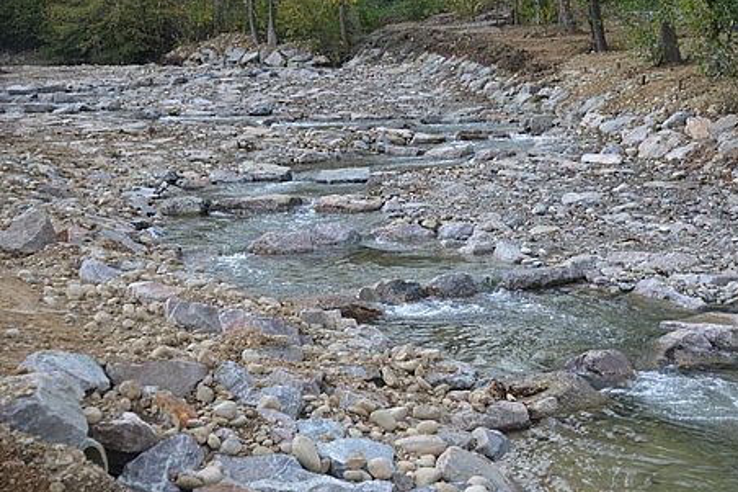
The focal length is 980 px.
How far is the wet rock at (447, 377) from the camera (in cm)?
644.1
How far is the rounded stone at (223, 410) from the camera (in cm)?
498.0
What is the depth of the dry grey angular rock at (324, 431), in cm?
503.9
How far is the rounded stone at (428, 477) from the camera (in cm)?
470.3
